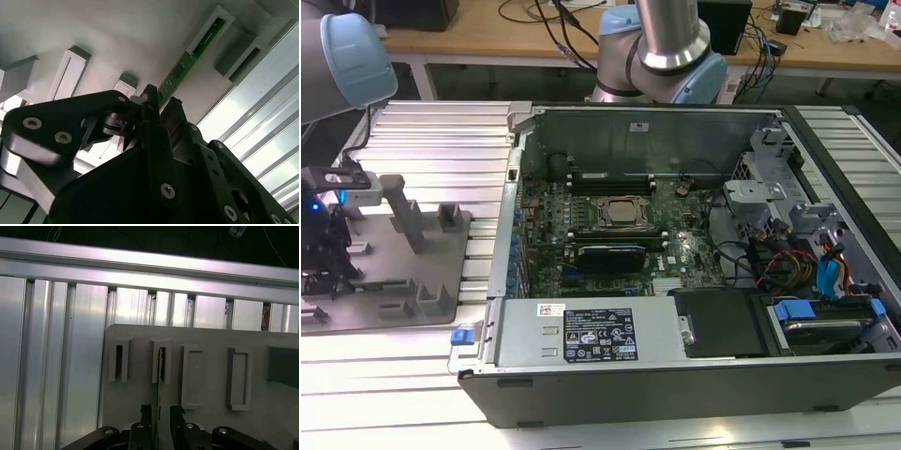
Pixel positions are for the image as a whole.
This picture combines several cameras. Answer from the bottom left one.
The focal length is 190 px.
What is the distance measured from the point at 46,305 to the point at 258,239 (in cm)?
122.6

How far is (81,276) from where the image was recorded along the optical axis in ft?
0.598

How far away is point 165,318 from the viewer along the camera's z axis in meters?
0.186

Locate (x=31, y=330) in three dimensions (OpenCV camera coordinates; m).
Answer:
(-0.116, -0.010, 0.182)

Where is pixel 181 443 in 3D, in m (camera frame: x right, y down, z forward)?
(0.019, 0.060, 0.107)

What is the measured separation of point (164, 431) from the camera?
0.179m

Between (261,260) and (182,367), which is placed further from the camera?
(261,260)

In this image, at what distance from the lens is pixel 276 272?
18.9 cm

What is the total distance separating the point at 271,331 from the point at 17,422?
0.900ft

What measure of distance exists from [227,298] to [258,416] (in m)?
0.123

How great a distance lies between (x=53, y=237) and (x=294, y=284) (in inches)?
45.36

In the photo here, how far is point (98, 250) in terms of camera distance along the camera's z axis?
181 mm

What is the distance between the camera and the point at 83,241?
98.8 centimetres

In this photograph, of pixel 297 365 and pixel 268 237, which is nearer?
pixel 297 365

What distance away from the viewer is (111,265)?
18.4 cm

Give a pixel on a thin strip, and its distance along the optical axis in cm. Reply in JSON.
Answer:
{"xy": [159, 384], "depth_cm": 16.6}

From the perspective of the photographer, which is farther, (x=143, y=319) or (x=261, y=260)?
(x=261, y=260)

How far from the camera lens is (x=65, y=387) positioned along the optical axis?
0.185m
